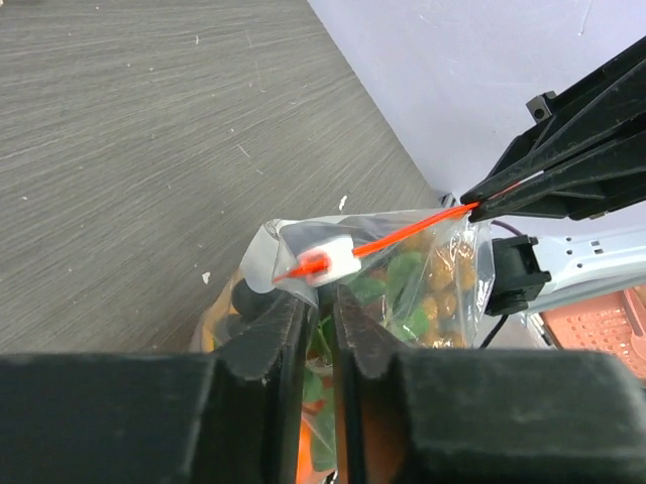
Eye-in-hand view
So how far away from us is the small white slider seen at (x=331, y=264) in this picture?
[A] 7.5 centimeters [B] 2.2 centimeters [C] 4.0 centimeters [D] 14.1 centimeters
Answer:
[D]
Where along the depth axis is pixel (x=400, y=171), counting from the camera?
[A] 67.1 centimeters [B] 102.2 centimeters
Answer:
[A]
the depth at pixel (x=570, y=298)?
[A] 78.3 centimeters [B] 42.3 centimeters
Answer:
[A]
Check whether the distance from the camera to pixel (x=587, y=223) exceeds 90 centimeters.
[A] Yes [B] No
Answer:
[B]
